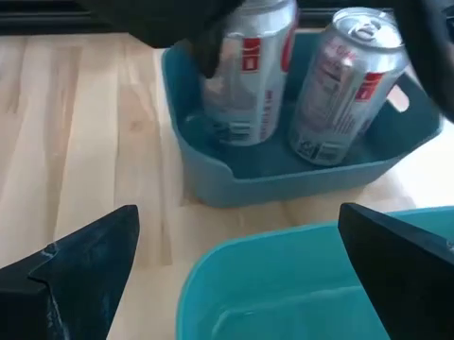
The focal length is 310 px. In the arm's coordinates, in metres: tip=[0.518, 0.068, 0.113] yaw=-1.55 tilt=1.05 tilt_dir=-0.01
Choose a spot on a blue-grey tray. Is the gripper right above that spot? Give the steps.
Blue-grey tray: at (314, 175)
Where the gripper would land: (225, 312)
Gap right in the image ~ 0.064 m
Gap up in the image ~ 0.086 m
Image right, in the arm's axes = (cos(yaw), sin(yaw)) = (cos(-1.55), sin(-1.55)) = (0.021, -1.000)
Image up, in the arm's axes = (-sin(yaw), cos(yaw)) = (1.000, 0.021)
Move = gap right * image right + gap up * image up = 0.064 * (0.021, -1.000) + 0.086 * (1.000, 0.021) = (0.087, -0.062) m
Goal = tip + move = (0.518, 0.068) + (0.087, -0.062) = (0.605, 0.006) m
Distance to move = sqrt(0.087**2 + (-0.062)**2) = 0.107 m
Lined up (within 0.02 m)? 0.107 >= 0.02, so no
